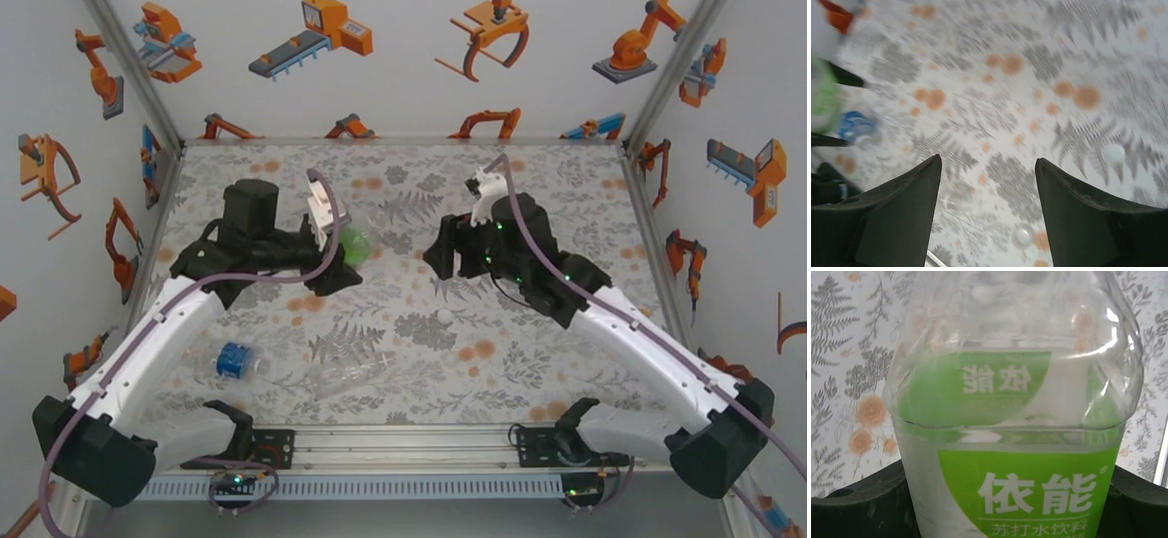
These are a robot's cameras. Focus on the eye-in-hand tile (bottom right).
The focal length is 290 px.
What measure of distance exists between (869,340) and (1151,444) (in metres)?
0.415

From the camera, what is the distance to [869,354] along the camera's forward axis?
41.4 cm

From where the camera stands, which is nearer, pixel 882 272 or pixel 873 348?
pixel 873 348

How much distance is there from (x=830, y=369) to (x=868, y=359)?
0.170 feet

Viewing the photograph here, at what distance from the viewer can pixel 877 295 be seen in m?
0.437

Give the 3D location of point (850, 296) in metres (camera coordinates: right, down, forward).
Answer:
(-0.204, -0.159, 0.436)

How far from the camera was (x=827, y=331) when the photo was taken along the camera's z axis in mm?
421

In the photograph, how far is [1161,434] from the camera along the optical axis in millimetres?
390

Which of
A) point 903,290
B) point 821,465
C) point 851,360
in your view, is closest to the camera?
point 821,465

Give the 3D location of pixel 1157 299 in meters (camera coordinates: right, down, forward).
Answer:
(0.263, -0.166, 0.444)

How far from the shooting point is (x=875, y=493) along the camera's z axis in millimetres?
79

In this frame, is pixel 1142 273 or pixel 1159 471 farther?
pixel 1142 273

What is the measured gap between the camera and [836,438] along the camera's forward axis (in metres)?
0.384

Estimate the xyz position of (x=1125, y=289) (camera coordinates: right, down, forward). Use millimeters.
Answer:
(214, -182, 447)

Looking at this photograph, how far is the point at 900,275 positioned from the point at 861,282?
5.8cm

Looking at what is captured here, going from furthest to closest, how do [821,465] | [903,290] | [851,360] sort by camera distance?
[903,290] → [851,360] → [821,465]

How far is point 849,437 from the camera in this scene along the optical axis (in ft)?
1.261

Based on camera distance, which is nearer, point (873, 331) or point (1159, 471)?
point (1159, 471)

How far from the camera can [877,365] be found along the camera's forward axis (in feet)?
1.346

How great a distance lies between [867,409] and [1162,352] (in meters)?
0.427

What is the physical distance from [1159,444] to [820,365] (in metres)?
0.473

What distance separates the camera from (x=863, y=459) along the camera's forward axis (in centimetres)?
37.8

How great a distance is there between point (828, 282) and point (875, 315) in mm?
92
